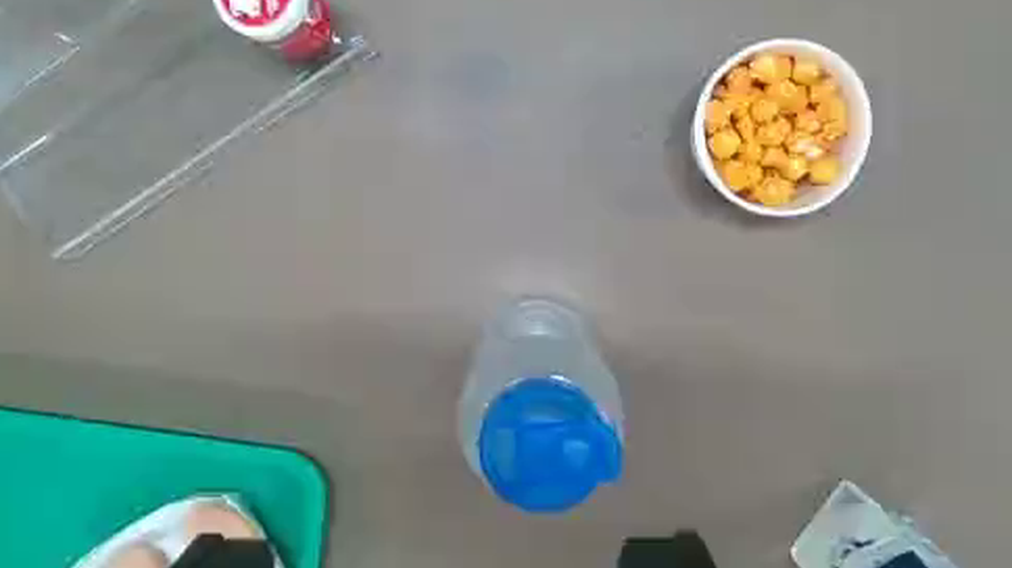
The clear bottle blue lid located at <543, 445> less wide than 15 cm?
Yes
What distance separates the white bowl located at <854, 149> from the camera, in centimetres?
54.2
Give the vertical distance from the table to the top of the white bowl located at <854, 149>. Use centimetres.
7.2
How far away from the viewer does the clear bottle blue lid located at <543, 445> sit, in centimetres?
37.9
